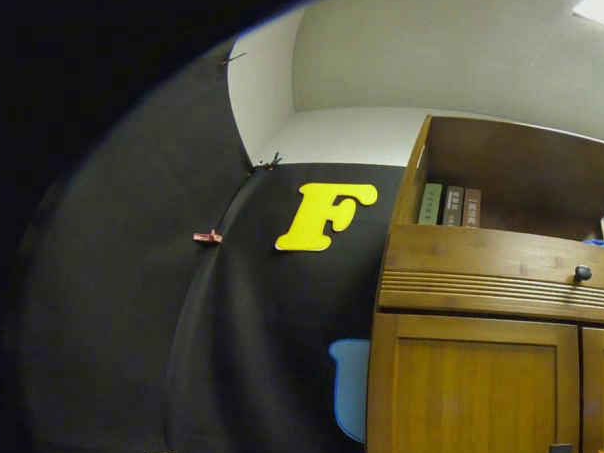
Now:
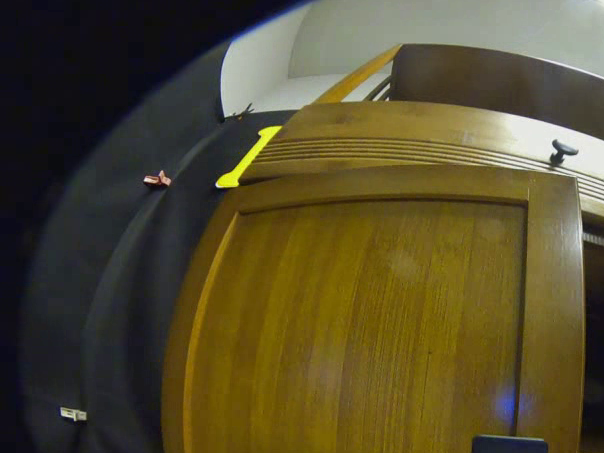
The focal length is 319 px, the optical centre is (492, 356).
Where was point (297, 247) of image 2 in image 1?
[449, 360]
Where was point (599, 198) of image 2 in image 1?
[602, 305]
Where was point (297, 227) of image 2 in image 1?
[444, 348]
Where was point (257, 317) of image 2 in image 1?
[434, 398]
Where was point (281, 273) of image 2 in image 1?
[443, 375]
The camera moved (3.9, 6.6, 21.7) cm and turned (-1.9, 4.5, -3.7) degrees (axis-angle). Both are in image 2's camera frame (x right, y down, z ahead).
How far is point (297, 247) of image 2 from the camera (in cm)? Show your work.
Same point in image 1: (449, 360)
Lens distortion: too large to triangulate
Depth ≈ 16.2 cm
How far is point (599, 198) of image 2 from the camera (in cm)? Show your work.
Same point in image 1: (602, 305)
Lens distortion: too large to triangulate
Depth ≈ 23.5 cm
